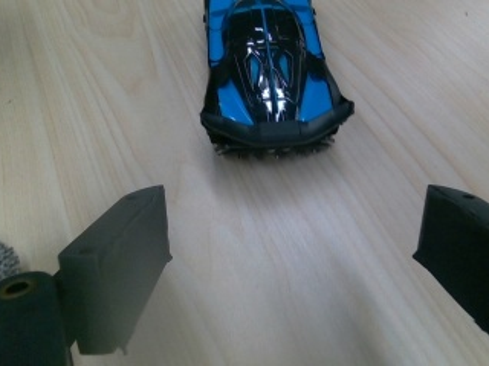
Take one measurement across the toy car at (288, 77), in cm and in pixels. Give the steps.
True span: about 6.0 cm
Endpoints: (210, 77), (332, 77)
Span in pixels = 332 - 210 = 122 px
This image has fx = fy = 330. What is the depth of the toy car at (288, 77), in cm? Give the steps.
Depth = focal length * true span / span in pixels = 330 * 6.0 / 122 = 16.2 cm
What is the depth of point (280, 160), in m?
0.172
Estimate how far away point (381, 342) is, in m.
0.130
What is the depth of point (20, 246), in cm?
15.2
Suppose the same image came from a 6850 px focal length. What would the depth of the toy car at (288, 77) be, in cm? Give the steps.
Depth = focal length * true span / span in pixels = 6850 * 6.0 / 122 = 336.9 cm
